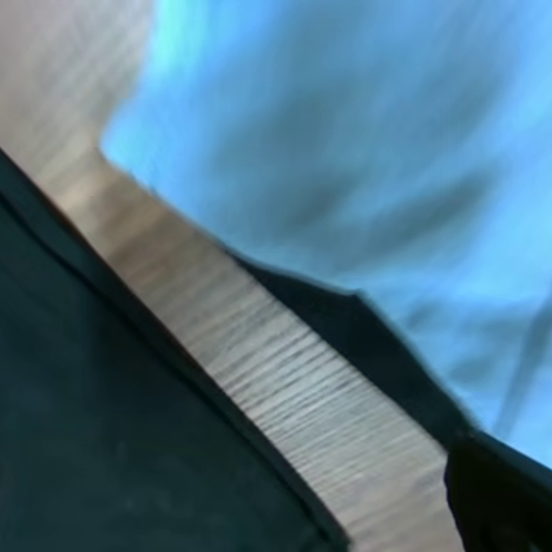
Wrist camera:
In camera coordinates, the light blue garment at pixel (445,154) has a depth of 12.5 cm.
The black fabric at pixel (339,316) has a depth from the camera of 15.7 cm.
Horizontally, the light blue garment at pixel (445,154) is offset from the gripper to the right.
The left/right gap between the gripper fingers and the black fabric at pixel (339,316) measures 3.7 cm right.
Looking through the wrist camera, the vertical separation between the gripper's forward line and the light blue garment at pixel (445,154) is 4.7 cm up.
